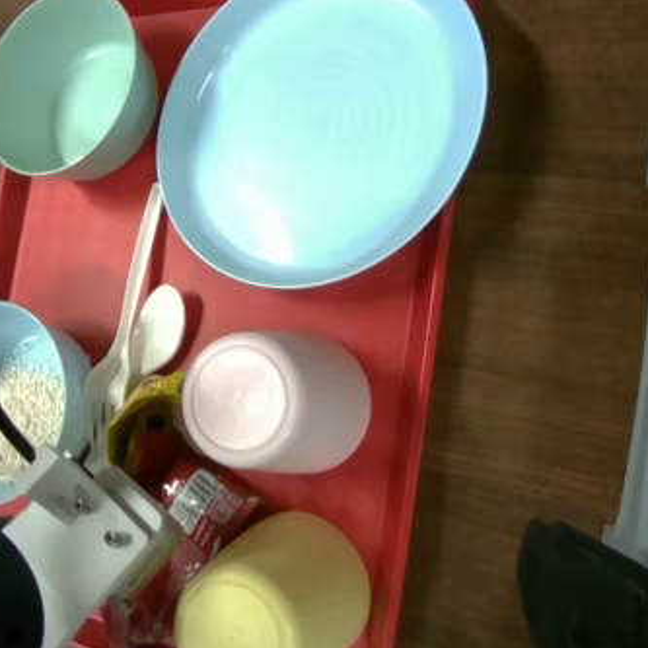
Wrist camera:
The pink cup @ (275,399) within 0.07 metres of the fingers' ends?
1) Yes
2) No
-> 2
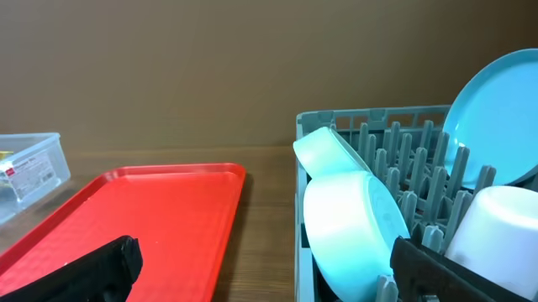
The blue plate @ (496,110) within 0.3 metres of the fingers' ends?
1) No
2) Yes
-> 1
